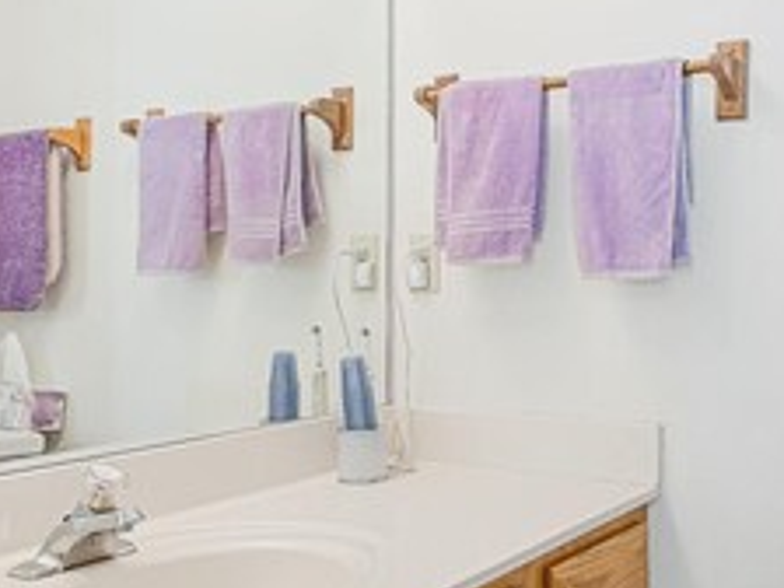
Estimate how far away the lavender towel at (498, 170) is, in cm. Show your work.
Endpoints: (491, 78), (491, 263)
Real size ≈ 33.5 cm
Size in the image = 263 − 78 = 185 px
Focal length ≈ 960 px
Distance from the camera = focal length × real size ÷ size in the image = 960 × 33.5 ÷ 185 = 173.8 cm
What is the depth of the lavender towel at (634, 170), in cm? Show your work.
Endpoints: (627, 63), (627, 279)
Real size ≈ 36.2 cm
Size in the image = 279 − 63 = 216 px
Distance from the camera = focal length × real size ÷ size in the image = 960 × 36.2 ÷ 216 = 160.9 cm
